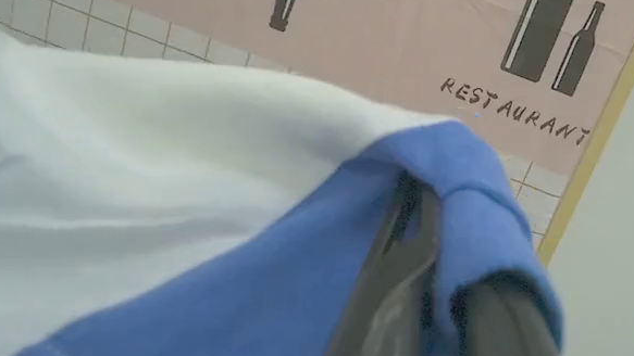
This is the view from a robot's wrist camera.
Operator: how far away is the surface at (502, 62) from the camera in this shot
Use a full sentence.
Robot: The photo places the surface at (502, 62) at a depth of 552 millimeters.
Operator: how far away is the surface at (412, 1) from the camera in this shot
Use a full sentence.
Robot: The photo places the surface at (412, 1) at a depth of 560 millimeters.
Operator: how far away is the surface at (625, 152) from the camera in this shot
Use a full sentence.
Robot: The photo places the surface at (625, 152) at a depth of 708 millimeters.
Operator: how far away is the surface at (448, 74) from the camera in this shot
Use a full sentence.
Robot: The photo places the surface at (448, 74) at a depth of 574 millimeters.
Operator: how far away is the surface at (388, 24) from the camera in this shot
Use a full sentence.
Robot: The photo places the surface at (388, 24) at a depth of 576 millimeters.
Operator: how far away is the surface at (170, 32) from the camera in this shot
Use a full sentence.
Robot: The photo places the surface at (170, 32) at a depth of 653 millimeters.
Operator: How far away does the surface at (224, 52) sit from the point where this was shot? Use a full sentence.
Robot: The depth of the surface at (224, 52) is 641 millimeters.
